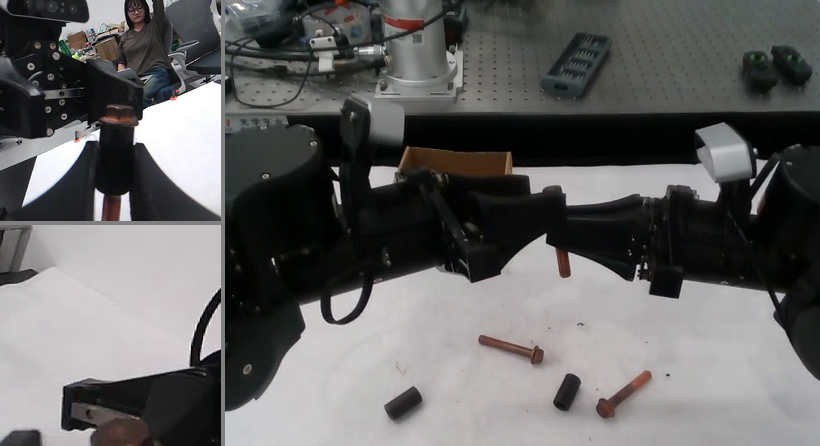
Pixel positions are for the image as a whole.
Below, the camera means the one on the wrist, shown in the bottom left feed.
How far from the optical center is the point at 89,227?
2.772 ft

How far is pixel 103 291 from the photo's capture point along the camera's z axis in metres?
0.866

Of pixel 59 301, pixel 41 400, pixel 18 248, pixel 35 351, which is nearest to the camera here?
pixel 41 400

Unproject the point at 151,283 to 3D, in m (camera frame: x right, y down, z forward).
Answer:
(0.061, -0.078, 0.820)

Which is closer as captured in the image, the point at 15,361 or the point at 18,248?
the point at 15,361

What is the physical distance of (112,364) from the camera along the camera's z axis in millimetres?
687

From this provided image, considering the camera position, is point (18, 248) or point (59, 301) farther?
point (18, 248)

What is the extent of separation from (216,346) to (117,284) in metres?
0.181

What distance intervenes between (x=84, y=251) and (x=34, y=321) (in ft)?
0.644

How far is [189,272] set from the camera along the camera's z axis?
784 mm

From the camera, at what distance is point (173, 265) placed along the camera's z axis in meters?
0.793

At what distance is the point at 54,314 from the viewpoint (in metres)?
0.750

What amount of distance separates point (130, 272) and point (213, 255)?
0.453ft

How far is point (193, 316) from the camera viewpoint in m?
0.799

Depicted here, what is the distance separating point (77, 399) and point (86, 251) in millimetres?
641

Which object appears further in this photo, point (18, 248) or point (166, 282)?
point (18, 248)

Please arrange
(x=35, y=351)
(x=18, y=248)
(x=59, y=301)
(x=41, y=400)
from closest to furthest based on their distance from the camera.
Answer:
1. (x=41, y=400)
2. (x=35, y=351)
3. (x=59, y=301)
4. (x=18, y=248)

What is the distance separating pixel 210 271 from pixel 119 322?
5.93 inches

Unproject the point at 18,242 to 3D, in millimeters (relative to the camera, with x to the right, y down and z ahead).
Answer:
(-146, -149, 888)

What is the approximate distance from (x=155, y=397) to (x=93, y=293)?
67.4 cm

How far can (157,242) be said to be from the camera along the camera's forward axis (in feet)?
2.609

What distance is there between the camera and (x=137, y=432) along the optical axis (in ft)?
0.462

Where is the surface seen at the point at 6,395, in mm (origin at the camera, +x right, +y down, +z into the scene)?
(-103, 59, 558)
